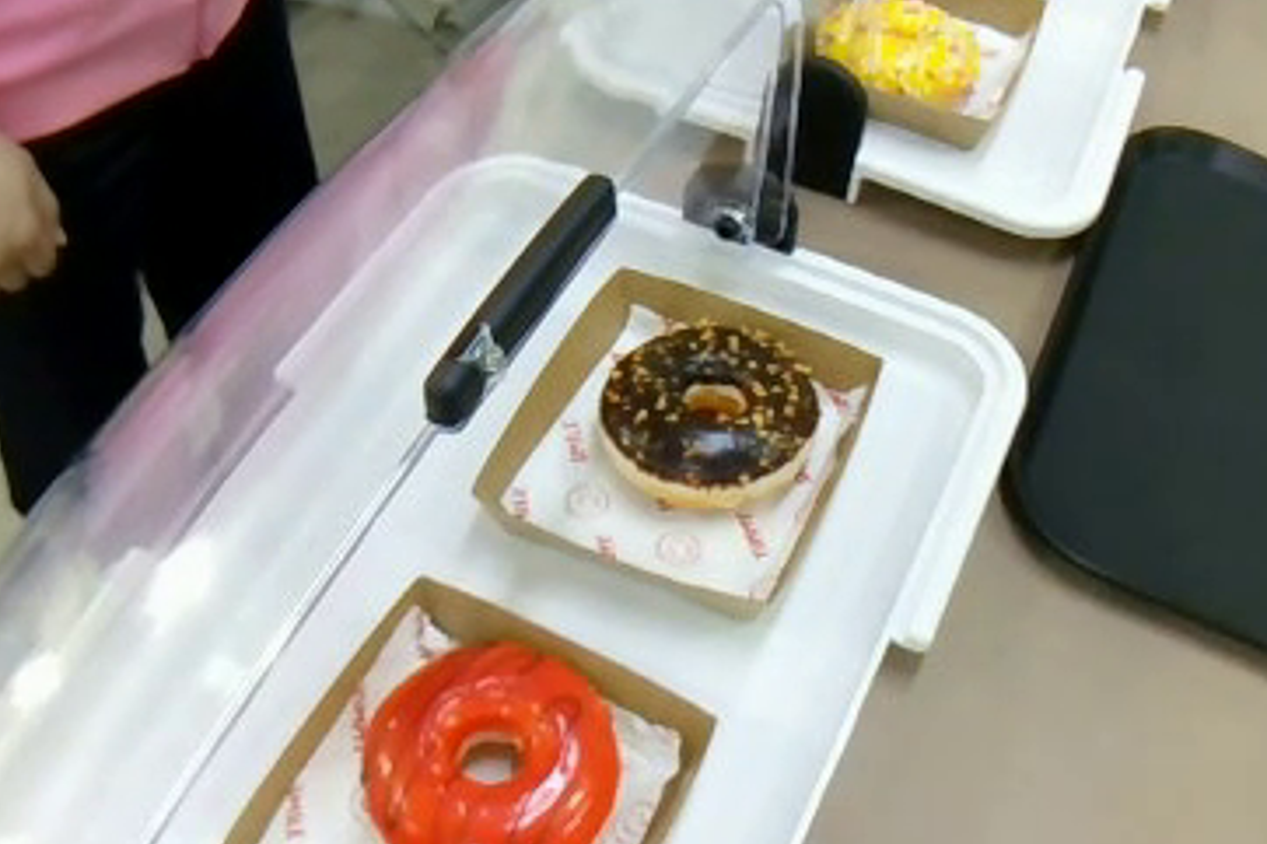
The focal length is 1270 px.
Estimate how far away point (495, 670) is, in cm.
44.7
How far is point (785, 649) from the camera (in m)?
0.504
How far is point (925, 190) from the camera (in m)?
0.627
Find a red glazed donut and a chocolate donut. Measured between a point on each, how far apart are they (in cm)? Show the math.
Red glazed donut: at (477, 835), depth ≈ 41.8 cm
Chocolate donut: at (712, 404), depth ≈ 53.4 cm
Offset in the image plane ≈ 18.0 cm
Depth offset = 53.4 − 41.8 = 11.6 cm
Total distance = √(offset in the image plane² + depth offset²) = √(18.0² + 11.6²) = 21.4 cm
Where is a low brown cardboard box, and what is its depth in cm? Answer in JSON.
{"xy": [985, 1], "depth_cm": 73.3}
